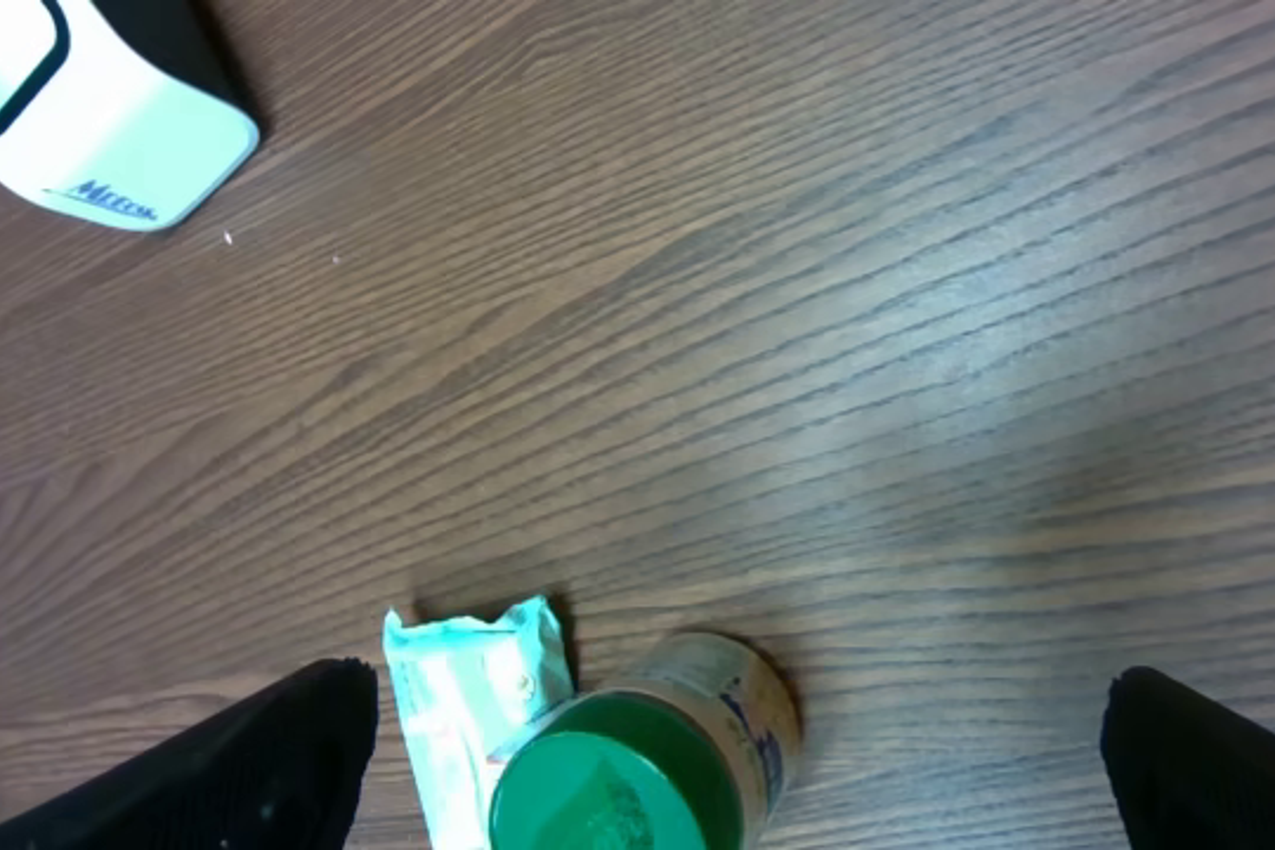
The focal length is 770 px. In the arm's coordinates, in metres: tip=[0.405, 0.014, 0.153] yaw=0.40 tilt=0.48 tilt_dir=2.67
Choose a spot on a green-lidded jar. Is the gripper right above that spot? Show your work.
Green-lidded jar: pixel (657, 770)
Where the gripper would land: (902, 500)
Gap right in the picture ≈ -0.048 m
Gap up in the picture ≈ -0.057 m
Picture right, in the arm's axes = (cos(yaw), sin(yaw)) = (cos(0.40), sin(0.40)) = (0.921, 0.389)
Picture up, in the arm's axes = (-sin(yaw), cos(yaw)) = (-0.389, 0.921)
Move = gap right × picture right + gap up × picture up = -0.048 × (0.921, 0.389) + (-0.057) × (-0.389, 0.921) = (-0.022, -0.071) m
New position = tip + move = (0.405, 0.014) + (-0.022, -0.071) = (0.383, -0.057) m
Length of the move = √((-0.022)² + (-0.071)²) = 0.074 m
Lined up (within 0.02 m)? 0.074 ≥ 0.02, so no
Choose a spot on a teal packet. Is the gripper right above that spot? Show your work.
Teal packet: pixel (478, 671)
Where the gripper would land: (902, 500)
Gap right in the picture ≈ -0.145 m
Gap up in the picture ≈ -0.067 m
Picture right, in the arm's axes = (cos(yaw), sin(yaw)) = (cos(0.40), sin(0.40)) = (0.921, 0.389)
Picture up, in the arm's axes = (-sin(yaw), cos(yaw)) = (-0.389, 0.921)
Move = gap right × picture right + gap up × picture up = -0.145 × (0.921, 0.389) + (-0.067) × (-0.389, 0.921) = (-0.107, -0.118) m
New position = tip + move = (0.405, 0.014) + (-0.107, -0.118) = (0.298, -0.104) m
Length of the move = √((-0.107)² + (-0.118)²) = 0.159 m
Lined up (within 0.02 m)? 0.159 ≥ 0.02, so no
